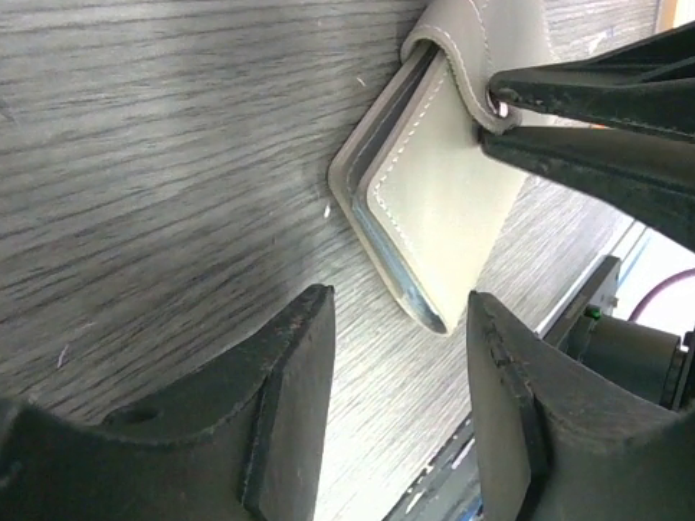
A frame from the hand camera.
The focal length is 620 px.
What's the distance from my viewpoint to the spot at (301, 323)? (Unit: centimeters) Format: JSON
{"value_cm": 12.2}
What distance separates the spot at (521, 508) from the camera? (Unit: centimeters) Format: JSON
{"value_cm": 7.7}
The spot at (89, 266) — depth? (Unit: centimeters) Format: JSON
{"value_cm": 10.7}
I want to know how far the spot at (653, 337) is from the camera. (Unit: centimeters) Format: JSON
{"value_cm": 36.5}
